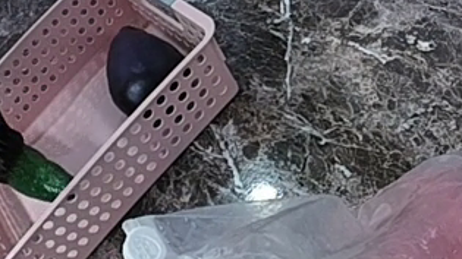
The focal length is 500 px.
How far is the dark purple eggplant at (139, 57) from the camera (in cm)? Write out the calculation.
Actual span ~ 6.2 cm
Opposite edges: (109, 89), (158, 38)
Apparent span = sqrt((158 - 109)**2 + (89 - 38)**2) = 71 px
Depth = focal length * actual span / apparent span = 500 * 6.2 / 71 = 43.7 cm
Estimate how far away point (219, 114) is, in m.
0.444
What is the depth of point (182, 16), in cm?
41.0
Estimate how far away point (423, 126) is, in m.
0.384
